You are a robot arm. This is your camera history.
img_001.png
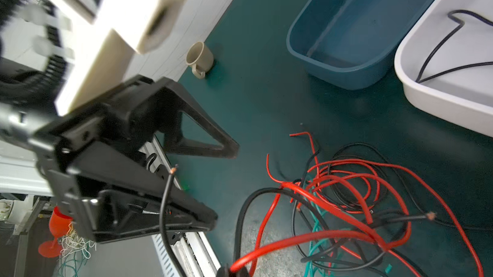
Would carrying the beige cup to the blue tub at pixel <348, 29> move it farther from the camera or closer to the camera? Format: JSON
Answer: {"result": "closer"}
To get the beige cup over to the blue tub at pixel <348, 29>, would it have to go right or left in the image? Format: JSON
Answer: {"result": "right"}
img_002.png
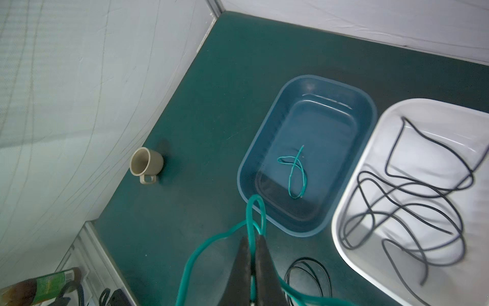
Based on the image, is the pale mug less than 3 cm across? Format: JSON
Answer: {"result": false}
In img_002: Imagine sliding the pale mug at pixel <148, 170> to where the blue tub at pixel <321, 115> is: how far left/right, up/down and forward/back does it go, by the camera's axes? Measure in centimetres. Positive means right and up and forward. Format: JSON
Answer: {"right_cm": 39.4, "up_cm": 11.3, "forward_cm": -7.0}
